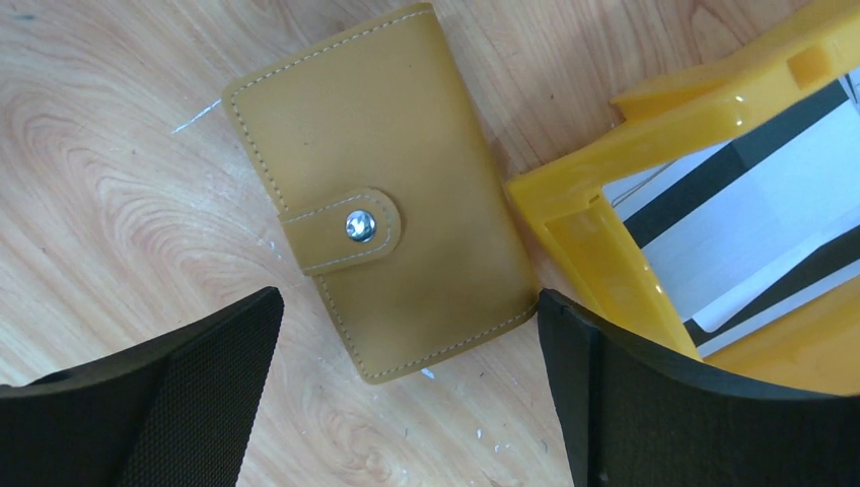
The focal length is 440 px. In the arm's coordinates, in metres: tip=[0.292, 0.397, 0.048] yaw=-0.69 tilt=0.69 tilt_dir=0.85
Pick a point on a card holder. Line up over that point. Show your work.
Card holder: pixel (353, 119)
Where the gripper would land: (408, 298)
Error right in the picture ≈ -0.016 m
Error up in the picture ≈ 0.058 m
Picture right, in the arm's axes = (cos(yaw), sin(yaw)) = (cos(-0.69), sin(-0.69)) = (0.771, -0.637)
Picture up, in the arm's axes = (-sin(yaw), cos(yaw)) = (0.637, 0.771)
Move = error right * picture right + error up * picture up = -0.016 * (0.771, -0.637) + 0.058 * (0.637, 0.771) = (0.025, 0.055) m
New position = tip + move = (0.292, 0.397) + (0.025, 0.055) = (0.317, 0.452) m
Length of the move = sqrt(0.025^2 + 0.055^2) = 0.060 m
Lined up to begin with (within 0.02 m)? 0.060 >= 0.02, so no
